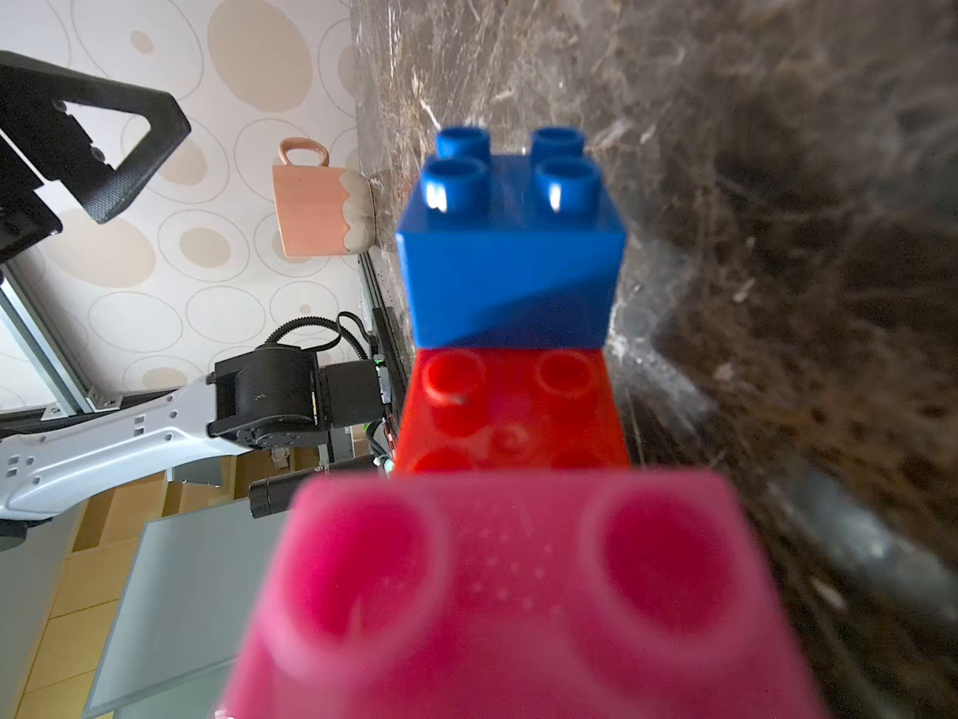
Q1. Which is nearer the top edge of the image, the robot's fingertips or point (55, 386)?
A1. Point (55, 386)

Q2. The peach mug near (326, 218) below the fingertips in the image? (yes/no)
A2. No

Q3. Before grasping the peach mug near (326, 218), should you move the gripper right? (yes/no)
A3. No

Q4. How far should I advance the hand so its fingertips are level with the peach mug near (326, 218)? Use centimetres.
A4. ~37.3 cm

